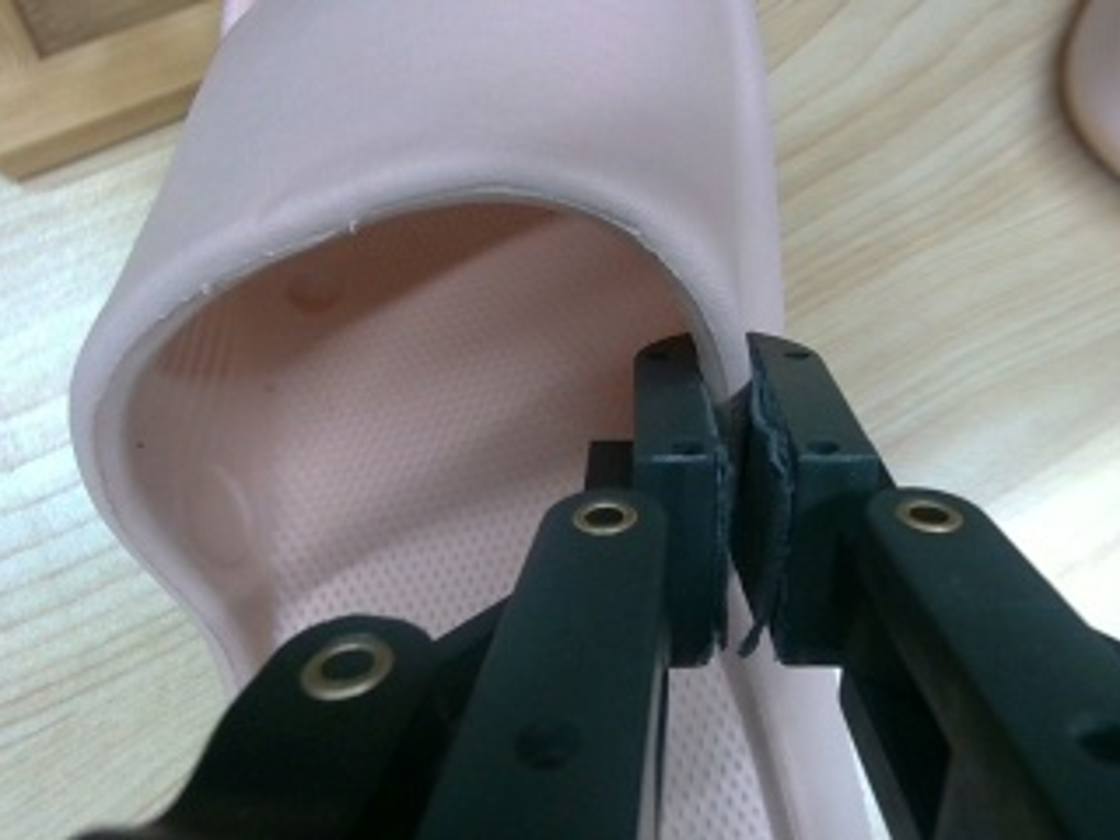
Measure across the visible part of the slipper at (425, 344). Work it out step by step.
Physical size ≈ 8.0 cm
Edge pixels: (89, 344), (743, 344)
Apparent size = 743 − 89 = 654 px
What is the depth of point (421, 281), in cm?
18.4
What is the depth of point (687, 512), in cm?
8.6
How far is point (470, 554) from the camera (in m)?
0.17
